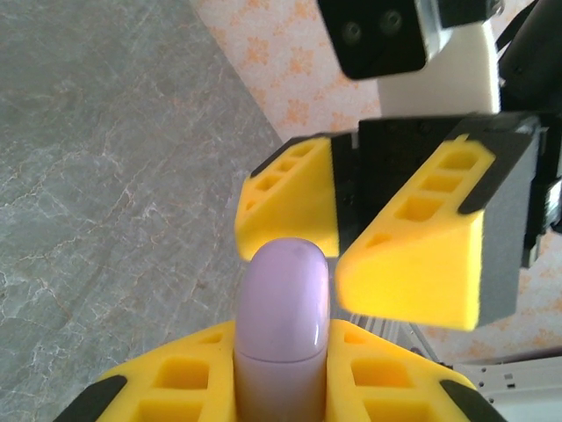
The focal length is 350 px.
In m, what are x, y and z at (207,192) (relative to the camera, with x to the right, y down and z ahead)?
(-0.091, -0.025, 0.456)

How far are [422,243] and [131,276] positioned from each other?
0.307 meters

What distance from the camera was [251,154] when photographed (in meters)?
0.570

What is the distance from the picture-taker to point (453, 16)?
120 millimetres

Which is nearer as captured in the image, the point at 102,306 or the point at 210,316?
the point at 102,306

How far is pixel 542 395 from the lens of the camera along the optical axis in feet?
1.161

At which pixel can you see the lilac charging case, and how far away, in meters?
(281, 321), 0.067 meters

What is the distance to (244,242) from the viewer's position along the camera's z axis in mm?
127

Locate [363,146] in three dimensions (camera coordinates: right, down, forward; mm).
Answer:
(42, -31, 165)

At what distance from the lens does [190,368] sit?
6.9 centimetres

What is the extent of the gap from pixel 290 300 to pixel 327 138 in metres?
0.101

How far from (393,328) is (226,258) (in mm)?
431

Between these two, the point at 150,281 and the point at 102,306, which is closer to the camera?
the point at 102,306

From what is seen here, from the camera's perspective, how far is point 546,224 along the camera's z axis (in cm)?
12.9

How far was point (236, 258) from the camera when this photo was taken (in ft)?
1.467

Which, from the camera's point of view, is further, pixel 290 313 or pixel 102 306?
pixel 102 306

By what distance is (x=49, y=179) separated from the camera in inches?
12.18

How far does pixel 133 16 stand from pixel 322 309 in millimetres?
555
